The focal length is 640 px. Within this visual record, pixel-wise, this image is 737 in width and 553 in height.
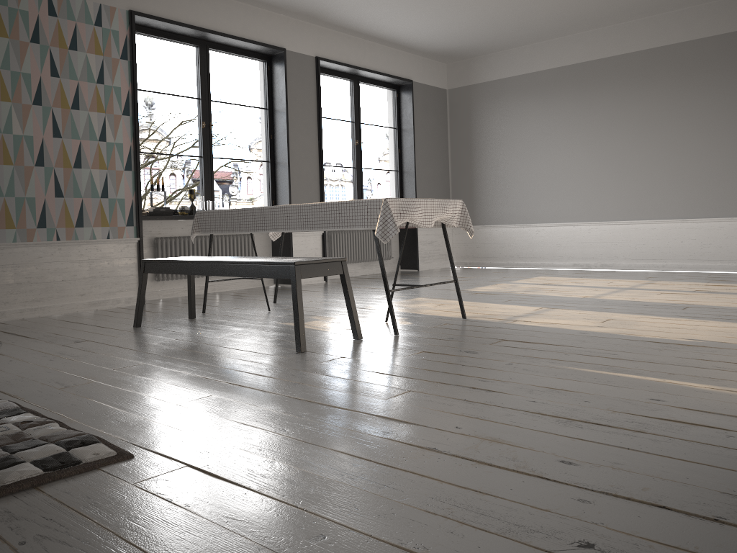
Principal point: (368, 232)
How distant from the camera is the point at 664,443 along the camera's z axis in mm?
1744

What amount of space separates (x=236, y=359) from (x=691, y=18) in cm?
670

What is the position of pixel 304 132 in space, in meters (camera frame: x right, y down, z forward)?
(-0.73, -1.15, 7.25)

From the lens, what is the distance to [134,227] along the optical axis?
5.67 metres

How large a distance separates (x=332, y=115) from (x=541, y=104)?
145 ft

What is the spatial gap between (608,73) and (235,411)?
7099 mm

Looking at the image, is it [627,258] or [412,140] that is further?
[412,140]

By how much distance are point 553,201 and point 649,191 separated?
121cm

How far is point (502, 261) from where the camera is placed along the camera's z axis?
8.90 meters

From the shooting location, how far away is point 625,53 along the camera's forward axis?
7.71 metres

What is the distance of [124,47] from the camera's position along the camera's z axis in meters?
5.64

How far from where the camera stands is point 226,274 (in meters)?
3.65

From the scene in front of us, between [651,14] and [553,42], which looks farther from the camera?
[553,42]

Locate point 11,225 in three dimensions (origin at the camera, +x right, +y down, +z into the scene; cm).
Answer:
(-275, -6, 492)

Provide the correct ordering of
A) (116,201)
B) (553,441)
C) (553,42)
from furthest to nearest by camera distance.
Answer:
(553,42)
(116,201)
(553,441)

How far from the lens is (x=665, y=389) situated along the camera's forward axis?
2.29 metres

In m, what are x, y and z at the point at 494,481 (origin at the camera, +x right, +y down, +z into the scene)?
(0.30, 0.60, 1.53)

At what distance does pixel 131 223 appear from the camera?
5655mm

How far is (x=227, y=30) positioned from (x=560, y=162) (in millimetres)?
4481

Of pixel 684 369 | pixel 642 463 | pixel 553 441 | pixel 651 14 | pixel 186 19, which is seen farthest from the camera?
pixel 651 14

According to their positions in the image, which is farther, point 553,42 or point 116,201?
point 553,42

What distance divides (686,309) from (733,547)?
11.1 ft

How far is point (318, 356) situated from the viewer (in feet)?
10.2
